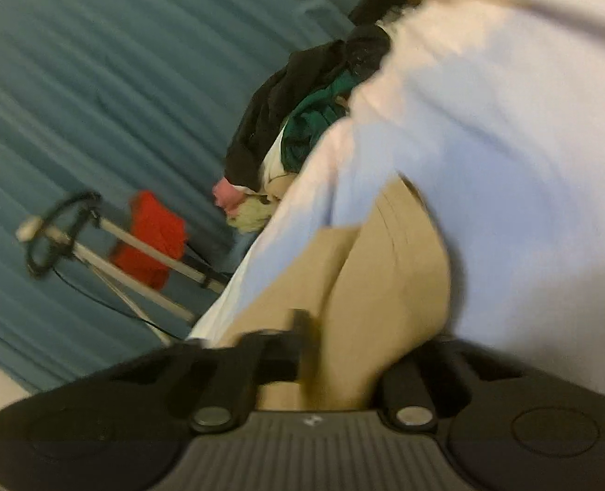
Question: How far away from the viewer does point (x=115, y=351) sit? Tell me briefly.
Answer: Roughly 146.4 centimetres from the viewpoint.

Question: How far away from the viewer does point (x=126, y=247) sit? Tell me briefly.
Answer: Roughly 96.4 centimetres from the viewpoint.

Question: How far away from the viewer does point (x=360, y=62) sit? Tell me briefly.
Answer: Roughly 82.4 centimetres from the viewpoint.

